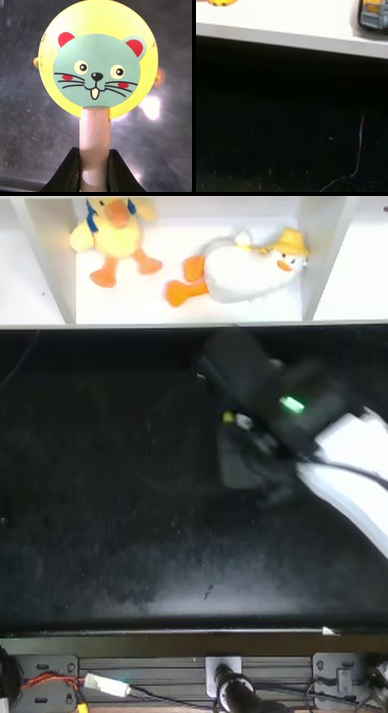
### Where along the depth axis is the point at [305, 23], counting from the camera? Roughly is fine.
32cm

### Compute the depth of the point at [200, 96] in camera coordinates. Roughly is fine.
41cm

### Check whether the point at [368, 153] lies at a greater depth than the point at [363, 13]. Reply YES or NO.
YES

